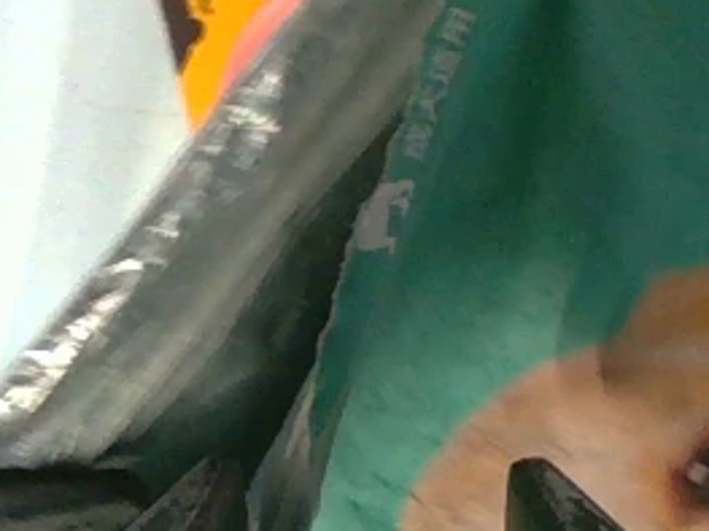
what's the real distance the spot at pixel 235,335 to the spot at pixel 260,432
Answer: around 18 millimetres
Quick one: depth of the spot at pixel 90,47?
Answer: around 643 millimetres
distance camera the spot at pixel 235,335
Answer: around 142 millimetres
Could you estimate how far the spot at pixel 60,243 is from the camera?
Answer: around 647 millimetres
How far away from the viewer does the spot at pixel 260,432 sit?
Answer: around 153 millimetres
how about the spot at pixel 9,324, is it farther than 900 millimetres from the camera
Answer: nope
Report the point-to-point distance between the spot at pixel 90,47 and the spot at pixel 130,411.
Answer: around 531 millimetres
Give me the range from the camera to the spot at pixel 632,343.
Answer: around 169 millimetres
